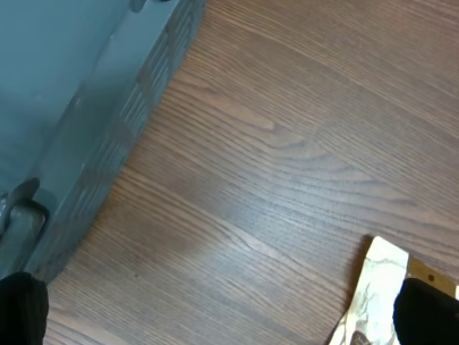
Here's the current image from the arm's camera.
Prompt: Estimate the distance between the fingertips and the grey perforated plastic basket at pixel (18, 51).
Response: Roughly 41 cm

